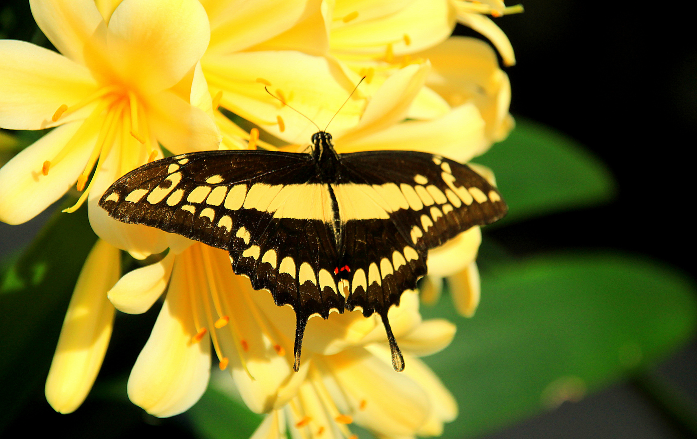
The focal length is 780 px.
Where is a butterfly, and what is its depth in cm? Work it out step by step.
Pixel: (313, 220)
Edge pixels: (99, 203), (500, 217)
Size in pixels = √((500 - 99)² + (217 - 203)²) = 401 px
Real size ≈ 10.3 cm
Depth = focal length × real size / size in pixels = 780 × 10.3 / 401 = 20.0 cm
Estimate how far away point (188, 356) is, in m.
0.192
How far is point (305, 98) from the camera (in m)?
0.196
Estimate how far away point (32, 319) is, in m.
0.202
